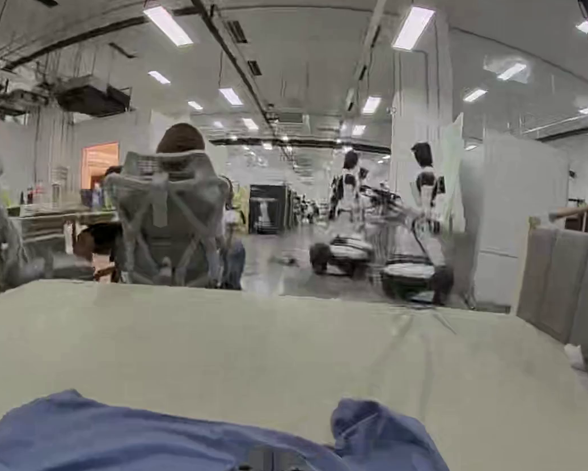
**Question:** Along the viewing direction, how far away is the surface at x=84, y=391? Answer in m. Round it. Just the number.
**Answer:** 0.40

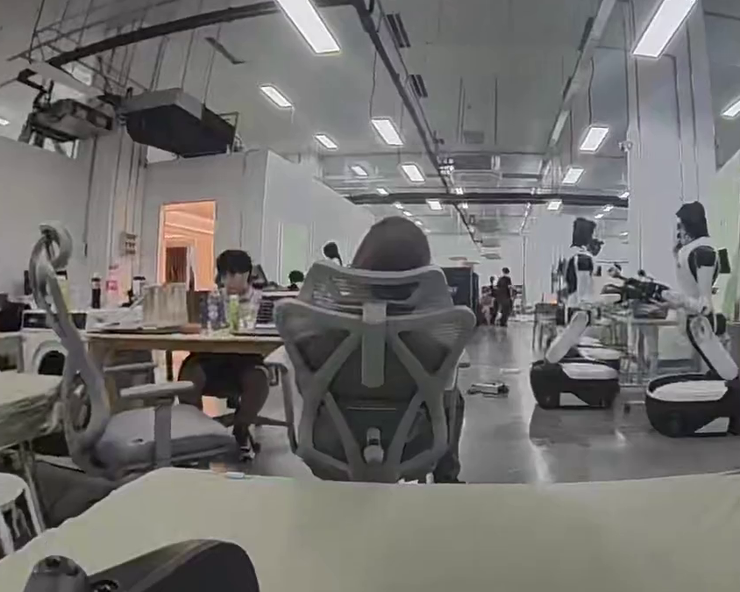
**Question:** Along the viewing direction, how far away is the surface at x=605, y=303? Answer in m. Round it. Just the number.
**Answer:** 3.43

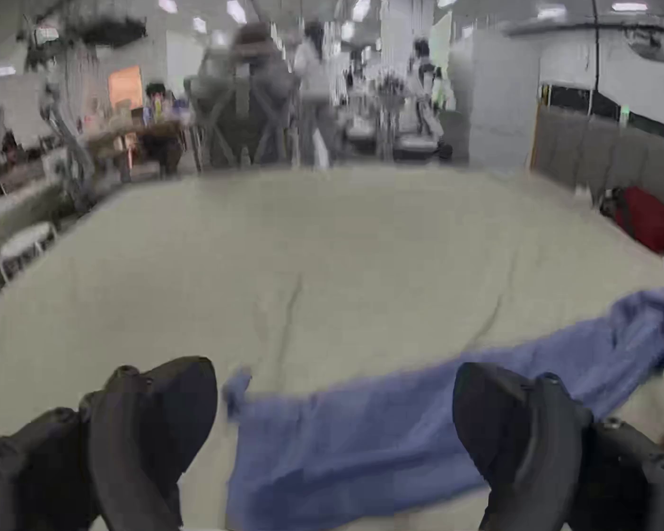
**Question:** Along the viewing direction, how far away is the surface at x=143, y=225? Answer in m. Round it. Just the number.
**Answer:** 0.61

